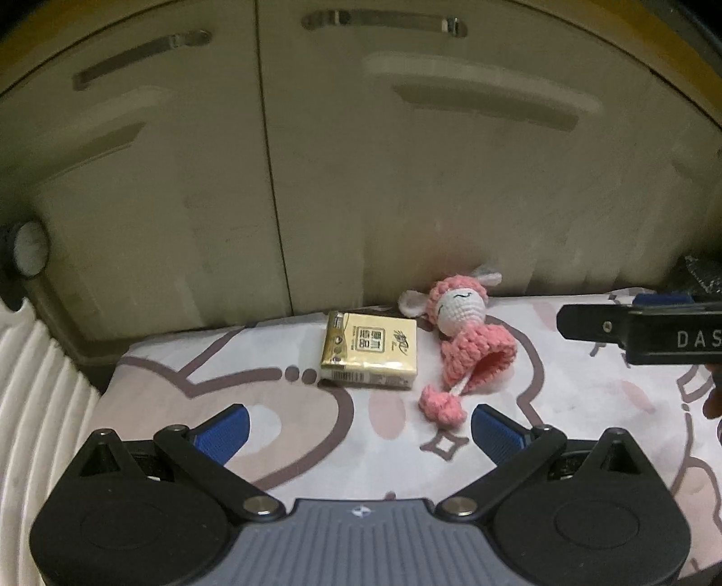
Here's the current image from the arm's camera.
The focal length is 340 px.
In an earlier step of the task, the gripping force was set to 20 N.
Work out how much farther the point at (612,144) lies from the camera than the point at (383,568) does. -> 16.3 cm.
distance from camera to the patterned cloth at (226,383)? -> 24.7 cm.
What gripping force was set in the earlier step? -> The gripping force was set to 20 N.
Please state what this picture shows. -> The picture shows a gold-coloured package and a pink and white crocheted figure lying on a patterned cloth, with black gripper jaws in the foreground.
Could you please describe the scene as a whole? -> A shiny gold package with dark printed characters lies beside a pink and white crocheted figure on a patterned cloth. Behind them stand pale panels with metal handles, and a white ribbed object is at the left. The black jaws of a gripper with blue pads extend across the foreground, and another black object with white lettering enters from the right.
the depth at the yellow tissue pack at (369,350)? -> 24.4 cm.
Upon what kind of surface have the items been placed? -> The items rest on a light-coloured cloth with a pink and brown pattern.
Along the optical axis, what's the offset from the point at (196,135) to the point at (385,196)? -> 5.6 cm.
